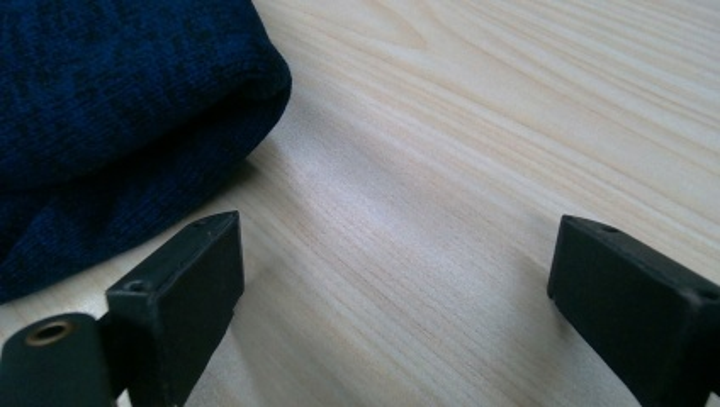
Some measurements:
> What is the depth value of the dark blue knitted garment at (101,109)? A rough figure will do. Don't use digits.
Four inches
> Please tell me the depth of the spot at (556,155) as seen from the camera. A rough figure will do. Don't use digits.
Five inches
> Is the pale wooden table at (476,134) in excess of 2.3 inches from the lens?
Yep
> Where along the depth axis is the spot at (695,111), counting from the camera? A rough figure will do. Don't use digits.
Five inches
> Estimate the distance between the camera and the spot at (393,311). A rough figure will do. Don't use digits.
Four inches
